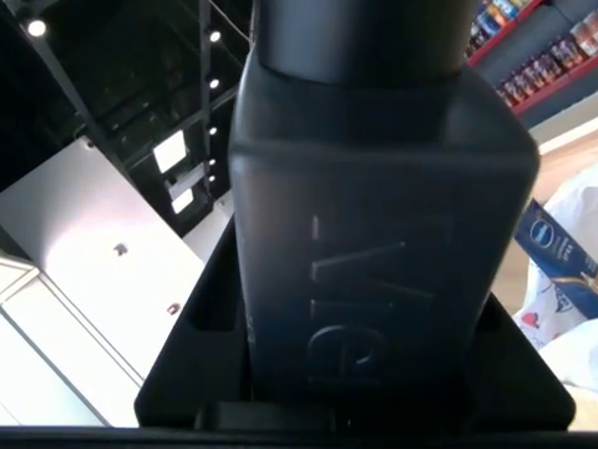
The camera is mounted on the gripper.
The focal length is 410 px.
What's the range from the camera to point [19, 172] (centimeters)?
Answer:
390.0 centimeters or so.
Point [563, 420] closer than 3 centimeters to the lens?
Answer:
No.
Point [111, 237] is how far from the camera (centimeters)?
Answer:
About 395.4 centimeters.
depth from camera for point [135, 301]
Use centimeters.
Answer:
Roughly 384.3 centimeters from the viewpoint.
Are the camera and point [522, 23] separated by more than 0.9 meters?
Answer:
Yes.
